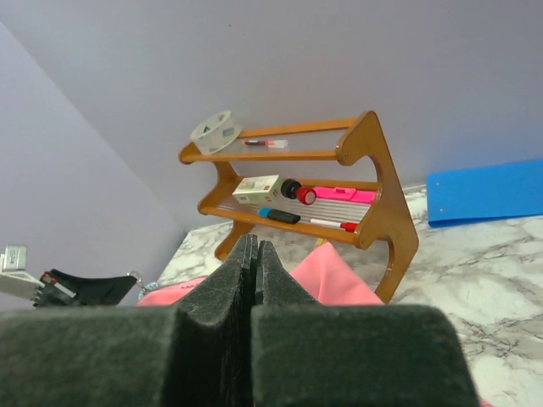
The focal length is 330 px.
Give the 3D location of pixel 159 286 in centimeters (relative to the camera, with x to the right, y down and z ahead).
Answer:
(-30.3, 21.2, 87.4)

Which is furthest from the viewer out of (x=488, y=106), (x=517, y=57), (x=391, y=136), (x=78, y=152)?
(x=78, y=152)

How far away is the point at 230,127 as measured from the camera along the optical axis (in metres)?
0.73

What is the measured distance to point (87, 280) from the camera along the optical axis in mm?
479

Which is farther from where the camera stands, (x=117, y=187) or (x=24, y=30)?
(x=117, y=187)

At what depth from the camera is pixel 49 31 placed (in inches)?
31.00

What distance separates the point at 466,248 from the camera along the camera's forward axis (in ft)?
1.97

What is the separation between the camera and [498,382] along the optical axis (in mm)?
429

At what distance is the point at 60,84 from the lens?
89.1 centimetres

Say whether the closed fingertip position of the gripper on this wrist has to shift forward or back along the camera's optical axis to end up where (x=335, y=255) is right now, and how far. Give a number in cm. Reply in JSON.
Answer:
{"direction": "forward", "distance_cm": 39.3}

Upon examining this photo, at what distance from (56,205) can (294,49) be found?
0.70 metres

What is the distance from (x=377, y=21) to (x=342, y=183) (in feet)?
0.97

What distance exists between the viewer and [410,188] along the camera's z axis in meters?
0.80

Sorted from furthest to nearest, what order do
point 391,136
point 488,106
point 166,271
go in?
1. point 166,271
2. point 391,136
3. point 488,106

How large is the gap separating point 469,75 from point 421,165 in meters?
0.21

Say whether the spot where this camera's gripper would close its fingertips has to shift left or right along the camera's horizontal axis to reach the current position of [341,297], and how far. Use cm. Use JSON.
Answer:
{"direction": "right", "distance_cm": 10.9}

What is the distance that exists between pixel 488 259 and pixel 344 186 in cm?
27.4

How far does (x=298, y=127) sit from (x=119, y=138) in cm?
61.6

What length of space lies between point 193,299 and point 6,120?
0.96 meters

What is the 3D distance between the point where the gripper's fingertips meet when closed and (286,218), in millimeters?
492

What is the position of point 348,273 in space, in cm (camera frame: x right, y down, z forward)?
(11.8, 10.7, 52.9)

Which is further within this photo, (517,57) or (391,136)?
(391,136)

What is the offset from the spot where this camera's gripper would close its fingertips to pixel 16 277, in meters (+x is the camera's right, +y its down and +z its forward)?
(-0.316, 0.070, 0.261)

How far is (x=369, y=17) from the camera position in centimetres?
58.9

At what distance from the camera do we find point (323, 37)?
0.63m

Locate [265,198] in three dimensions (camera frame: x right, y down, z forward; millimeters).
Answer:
(-18, -15, 727)

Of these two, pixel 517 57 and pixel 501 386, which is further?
pixel 517 57
